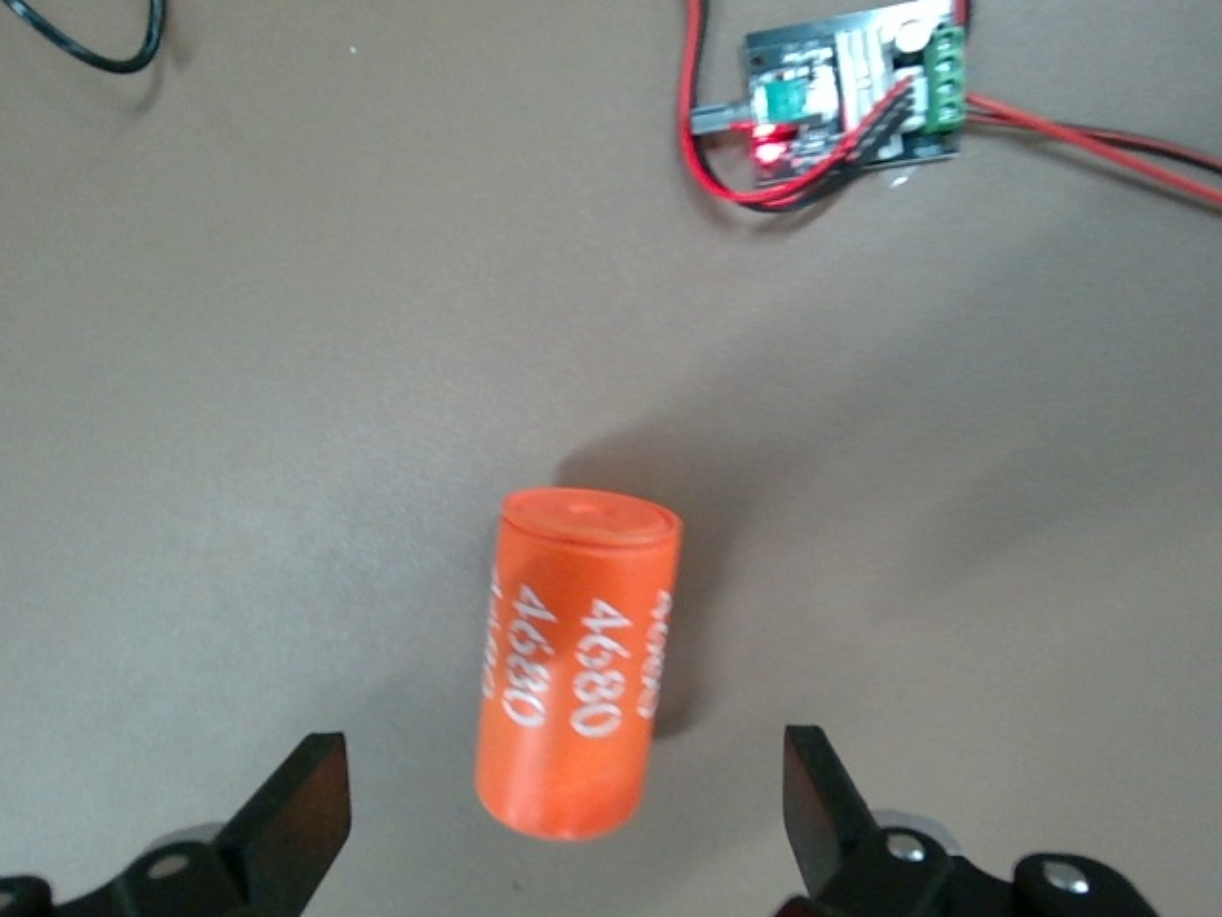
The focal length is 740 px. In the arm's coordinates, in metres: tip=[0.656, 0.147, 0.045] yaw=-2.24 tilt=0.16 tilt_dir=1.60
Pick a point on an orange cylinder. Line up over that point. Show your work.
Orange cylinder: pixel (583, 574)
Where the gripper would land: (582, 711)
Gap right in the picture ≈ 0.001 m
Gap up in the picture ≈ 0.035 m
Picture right, in the arm's axes = (cos(yaw), sin(yaw)) = (cos(-2.24), sin(-2.24)) = (-0.620, -0.784)
Picture up, in the arm's axes = (-sin(yaw), cos(yaw)) = (0.784, -0.620)
Move = gap right · picture right + gap up · picture up = 0.001 · (-0.620, -0.784) + 0.035 · (0.784, -0.620) = (0.027, -0.022) m
Target = tip + move = (0.656, 0.147) + (0.027, -0.022) = (0.683, 0.125) m
Distance to move = √(0.027² + (-0.022)²) = 0.035 m
Lined up already (within 0.02 m)? 0.035 ≥ 0.02, so no
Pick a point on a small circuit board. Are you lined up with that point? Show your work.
Small circuit board: pixel (816, 75)
Where the gripper would land: (582, 711)
Gap right in the picture ≈ 0.055 m
Gap up in the picture ≈ 0.151 m
Picture right, in the arm's axes = (cos(yaw), sin(yaw)) = (cos(-2.24), sin(-2.24)) = (-0.620, -0.784)
Picture up, in the arm's axes = (-sin(yaw), cos(yaw)) = (0.784, -0.620)
Move = gap right · picture right + gap up · picture up = 0.055 · (-0.620, -0.784) + 0.151 · (0.784, -0.620) = (0.084, -0.137) m
Target = tip + move = (0.656, 0.147) + (0.084, -0.137) = (0.740, 0.010) m
Distance to move = √(0.084² + (-0.137)²) = 0.161 m
Lined up (within 0.02 m)? 0.161 ≥ 0.02, so no
